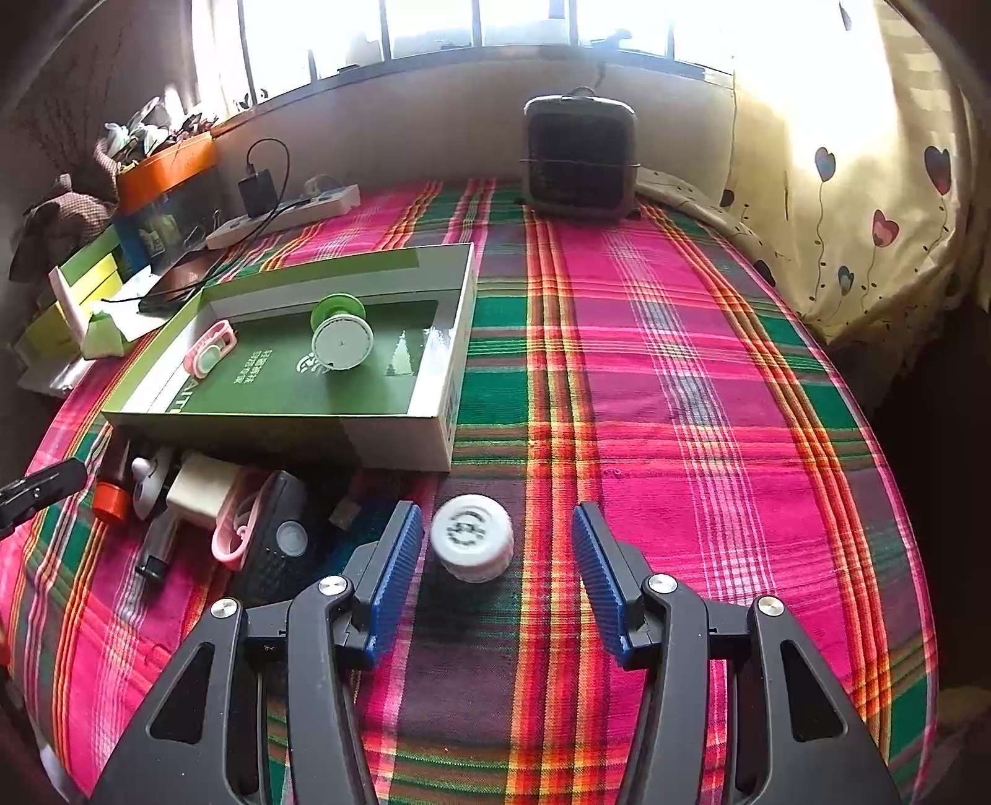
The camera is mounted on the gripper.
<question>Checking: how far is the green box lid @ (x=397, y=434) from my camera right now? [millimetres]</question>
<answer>approximately 138 millimetres</answer>
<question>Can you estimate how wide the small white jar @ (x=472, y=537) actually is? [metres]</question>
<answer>approximately 0.027 metres</answer>
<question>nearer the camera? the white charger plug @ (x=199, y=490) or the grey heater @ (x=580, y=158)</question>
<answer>the white charger plug</answer>
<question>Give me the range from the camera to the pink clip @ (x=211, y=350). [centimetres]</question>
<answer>approximately 21.6 centimetres</answer>
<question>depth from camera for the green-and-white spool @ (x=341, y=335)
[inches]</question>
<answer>approximately 7.4 inches</answer>
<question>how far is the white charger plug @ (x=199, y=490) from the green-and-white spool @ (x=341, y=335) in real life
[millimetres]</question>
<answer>approximately 108 millimetres</answer>
